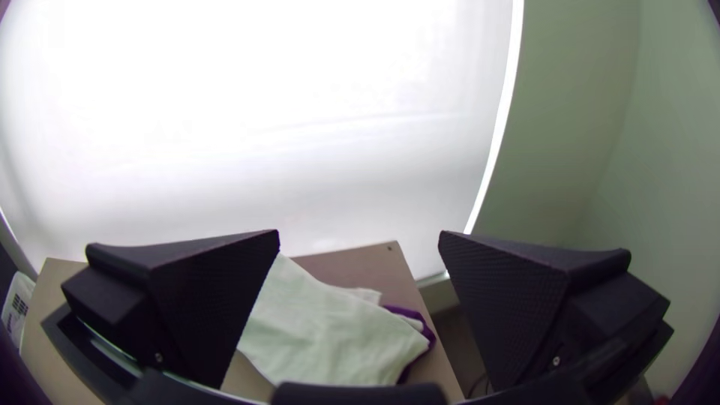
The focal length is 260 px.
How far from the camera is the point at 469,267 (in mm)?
80

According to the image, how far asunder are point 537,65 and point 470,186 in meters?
0.36

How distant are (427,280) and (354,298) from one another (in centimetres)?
66.9

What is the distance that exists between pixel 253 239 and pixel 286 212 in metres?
0.45

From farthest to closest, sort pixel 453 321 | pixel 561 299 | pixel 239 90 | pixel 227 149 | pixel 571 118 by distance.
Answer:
pixel 453 321, pixel 571 118, pixel 227 149, pixel 239 90, pixel 561 299

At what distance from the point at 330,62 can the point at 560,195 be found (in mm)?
1007

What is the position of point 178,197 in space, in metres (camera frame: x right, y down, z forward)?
(-0.373, 0.053, 0.429)

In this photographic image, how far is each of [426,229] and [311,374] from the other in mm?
526

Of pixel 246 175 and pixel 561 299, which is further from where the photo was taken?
pixel 246 175

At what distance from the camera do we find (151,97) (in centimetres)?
31.7

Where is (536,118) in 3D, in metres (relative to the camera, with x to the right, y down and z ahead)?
(0.465, -0.142, 0.556)

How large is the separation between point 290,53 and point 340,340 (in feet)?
1.28

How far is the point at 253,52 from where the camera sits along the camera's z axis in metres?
0.34

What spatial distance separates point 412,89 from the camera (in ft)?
1.45

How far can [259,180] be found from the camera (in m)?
0.46

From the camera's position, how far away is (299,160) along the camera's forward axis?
462mm

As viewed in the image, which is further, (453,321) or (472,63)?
(453,321)

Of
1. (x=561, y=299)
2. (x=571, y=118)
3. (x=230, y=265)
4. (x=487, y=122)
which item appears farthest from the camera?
(x=571, y=118)

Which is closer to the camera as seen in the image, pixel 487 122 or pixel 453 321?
pixel 487 122

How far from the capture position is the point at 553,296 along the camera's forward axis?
41mm

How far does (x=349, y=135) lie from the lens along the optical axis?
0.46m

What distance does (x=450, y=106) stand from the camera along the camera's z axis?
480mm

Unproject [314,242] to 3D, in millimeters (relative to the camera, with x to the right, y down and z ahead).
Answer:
(-108, 166, 584)
